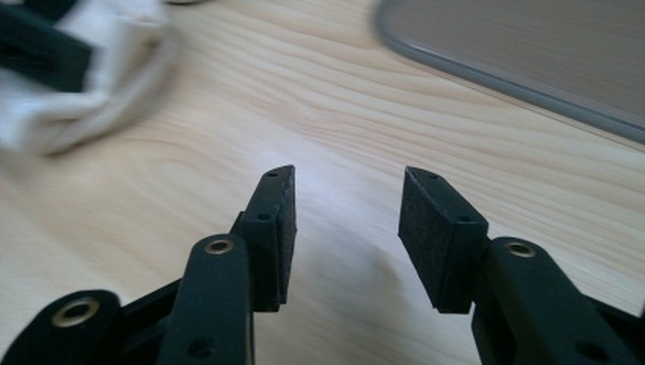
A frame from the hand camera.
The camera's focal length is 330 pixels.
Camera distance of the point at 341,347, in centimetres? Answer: 10.5 centimetres.
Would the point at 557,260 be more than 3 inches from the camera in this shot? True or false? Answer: True.
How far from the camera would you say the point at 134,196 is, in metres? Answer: The camera is 0.135 metres from the point at 134,196.
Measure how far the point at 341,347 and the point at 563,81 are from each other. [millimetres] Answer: ~166 millimetres
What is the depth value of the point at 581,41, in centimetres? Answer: The depth is 18.2 centimetres.
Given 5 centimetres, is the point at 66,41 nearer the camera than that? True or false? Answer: False.
